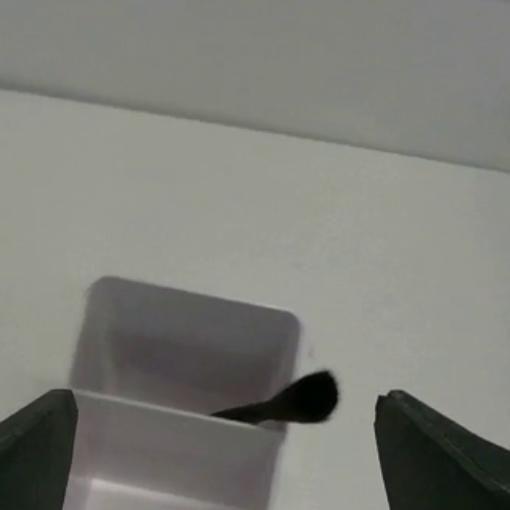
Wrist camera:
- the small brush lateral position vs fingertips: Right 33 millimeters
- gripper advance needed to reach the small brush: 53 millimeters
